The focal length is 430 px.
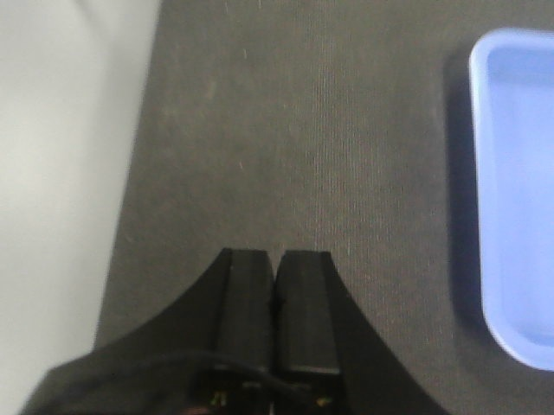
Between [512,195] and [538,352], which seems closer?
[538,352]

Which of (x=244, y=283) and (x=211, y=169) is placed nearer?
(x=244, y=283)

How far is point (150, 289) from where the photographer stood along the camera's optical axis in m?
0.328

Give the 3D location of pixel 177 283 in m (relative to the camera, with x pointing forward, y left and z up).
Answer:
(0.328, 0.069, -0.073)

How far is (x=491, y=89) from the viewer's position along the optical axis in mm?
370

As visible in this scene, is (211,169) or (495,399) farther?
(211,169)

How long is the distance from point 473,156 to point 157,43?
301 mm

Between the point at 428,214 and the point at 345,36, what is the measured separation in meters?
0.181

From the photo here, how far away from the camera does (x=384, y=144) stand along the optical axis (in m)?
0.357

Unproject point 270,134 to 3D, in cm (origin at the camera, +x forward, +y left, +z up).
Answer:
(36.5, -0.3, 4.7)

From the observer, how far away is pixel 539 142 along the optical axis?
1.158 ft

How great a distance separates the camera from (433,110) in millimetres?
367

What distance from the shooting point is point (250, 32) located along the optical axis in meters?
0.405

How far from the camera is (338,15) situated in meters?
0.405

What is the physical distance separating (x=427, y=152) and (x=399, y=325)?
141 mm

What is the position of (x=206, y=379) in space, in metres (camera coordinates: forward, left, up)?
(0.066, 0.009, -0.030)

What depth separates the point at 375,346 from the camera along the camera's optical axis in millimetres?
75

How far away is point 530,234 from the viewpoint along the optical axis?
1.076 feet

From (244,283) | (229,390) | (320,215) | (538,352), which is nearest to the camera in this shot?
(229,390)

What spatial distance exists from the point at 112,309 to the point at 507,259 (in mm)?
300

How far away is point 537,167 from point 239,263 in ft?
1.096

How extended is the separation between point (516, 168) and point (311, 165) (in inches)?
6.49

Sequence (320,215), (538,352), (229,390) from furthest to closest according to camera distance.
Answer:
(320,215), (538,352), (229,390)
